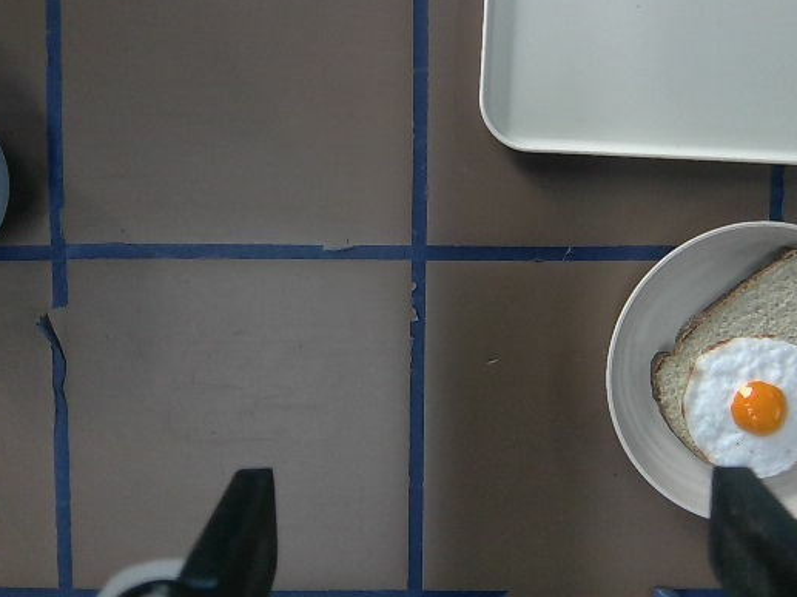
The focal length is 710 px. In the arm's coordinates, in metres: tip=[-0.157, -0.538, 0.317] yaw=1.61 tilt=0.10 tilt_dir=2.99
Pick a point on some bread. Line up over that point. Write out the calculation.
Bread: pixel (785, 303)
Going straight down, the gripper lands at: (444, 310)
Error right in the picture ≈ 0.220 m
Error up in the picture ≈ 0.003 m
Picture right, in the arm's axes = (cos(yaw), sin(yaw)) = (cos(1.61), sin(1.61)) = (-0.039, 0.999)
Picture up, in the arm's axes = (-sin(yaw), cos(yaw)) = (-0.999, -0.039)
Move = error right × picture right + error up × picture up = 0.220 × (-0.039, 0.999) + 0.003 × (-0.999, -0.039) = (-0.012, 0.220) m
New position = tip + move = (-0.157, -0.538) + (-0.012, 0.220) = (-0.169, -0.318) m
Length of the move = √((-0.012)² + 0.220²) = 0.220 m
Lined up already (within 0.02 m)? 0.220 ≥ 0.02, so no
